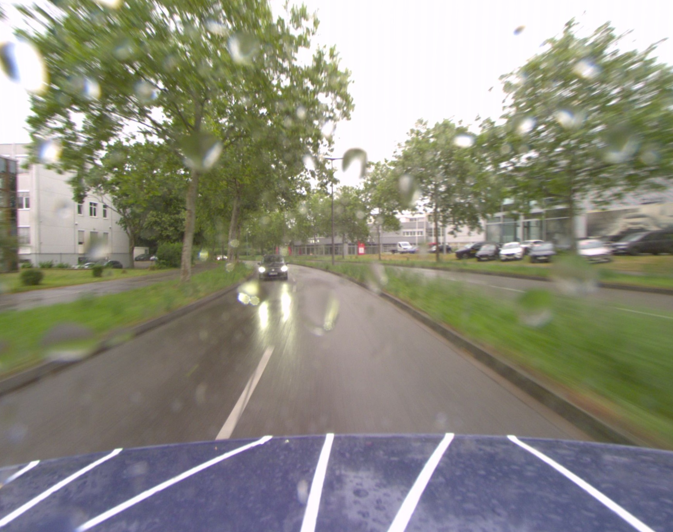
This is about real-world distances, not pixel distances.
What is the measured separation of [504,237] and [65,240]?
53146 mm

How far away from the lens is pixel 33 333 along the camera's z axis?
7360 millimetres

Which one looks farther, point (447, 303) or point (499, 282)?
point (499, 282)

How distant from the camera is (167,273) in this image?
99.2 feet

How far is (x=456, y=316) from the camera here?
715cm

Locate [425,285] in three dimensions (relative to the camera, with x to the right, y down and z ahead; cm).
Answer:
(276, 60, 1100)

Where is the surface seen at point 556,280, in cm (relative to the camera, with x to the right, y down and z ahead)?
(961, 59, 1564)

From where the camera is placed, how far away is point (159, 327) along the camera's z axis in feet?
28.2

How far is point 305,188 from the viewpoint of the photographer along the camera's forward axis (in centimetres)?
3602

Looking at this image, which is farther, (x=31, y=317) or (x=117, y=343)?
(x=31, y=317)

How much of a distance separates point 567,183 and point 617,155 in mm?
4624

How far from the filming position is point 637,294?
1148cm

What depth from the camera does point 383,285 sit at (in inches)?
545

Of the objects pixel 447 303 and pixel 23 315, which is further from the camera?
pixel 23 315

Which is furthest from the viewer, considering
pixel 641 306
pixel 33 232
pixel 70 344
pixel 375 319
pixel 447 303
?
pixel 33 232

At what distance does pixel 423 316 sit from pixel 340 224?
55988mm

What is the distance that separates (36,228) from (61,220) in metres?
3.37

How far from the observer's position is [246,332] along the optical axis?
7790 millimetres

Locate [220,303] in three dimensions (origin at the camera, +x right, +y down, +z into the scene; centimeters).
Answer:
(-426, 135, 1289)

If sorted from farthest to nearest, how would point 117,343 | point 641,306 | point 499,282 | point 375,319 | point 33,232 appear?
point 33,232 → point 499,282 → point 641,306 → point 375,319 → point 117,343

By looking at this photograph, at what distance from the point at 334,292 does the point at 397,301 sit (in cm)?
461

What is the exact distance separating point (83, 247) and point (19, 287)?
33.3 metres

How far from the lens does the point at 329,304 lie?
1139 cm
